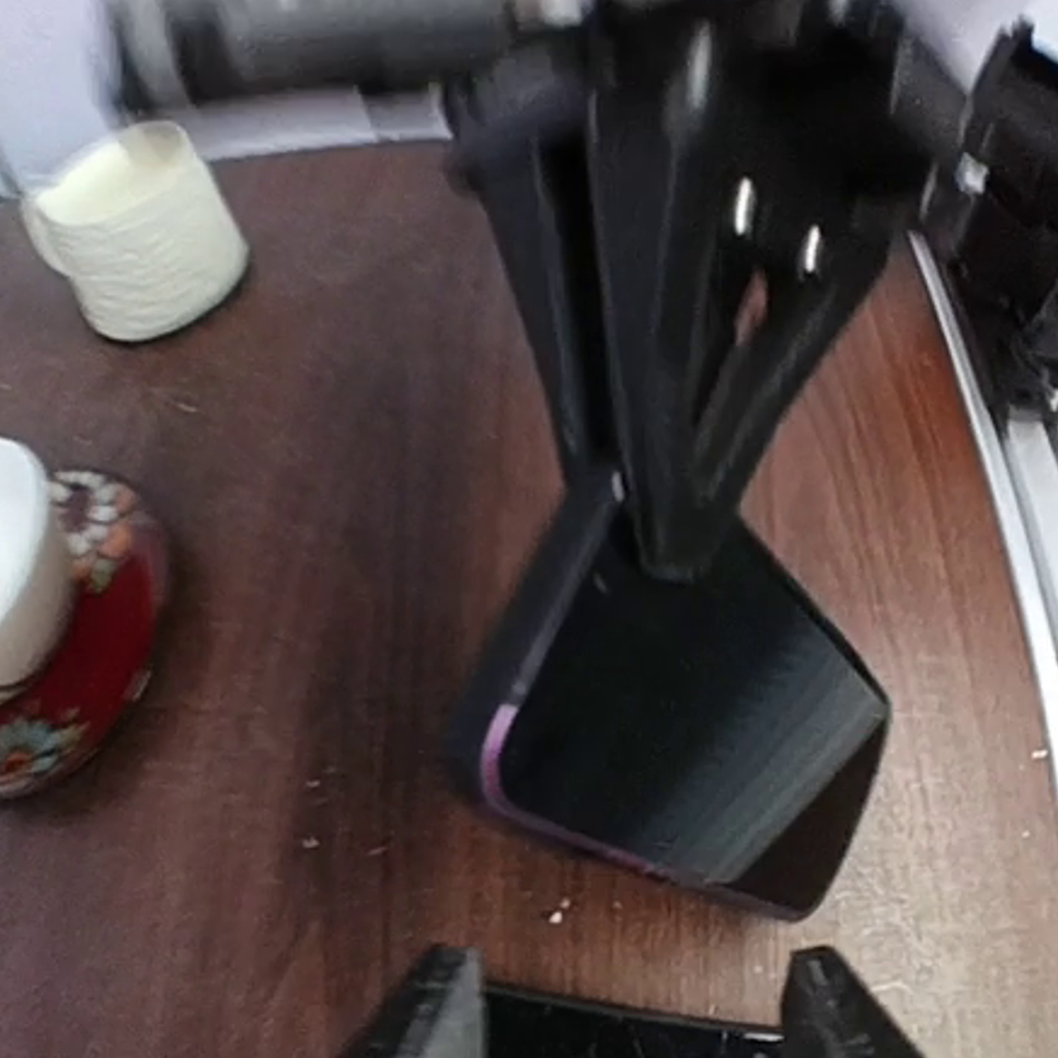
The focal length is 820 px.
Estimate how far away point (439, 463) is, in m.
0.347
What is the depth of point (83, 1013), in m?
0.221
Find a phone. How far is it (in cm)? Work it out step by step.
Position in the image: (681, 732)
Edge pixels: (619, 861), (752, 534)
Apparent size = sqrt((752 - 619)^2 + (861 - 534)^2) = 353 px
Actual size: about 7.2 cm
Depth = focal length * actual size / apparent size = 820 * 7.2 / 353 = 16.7 cm
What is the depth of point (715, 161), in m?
0.116
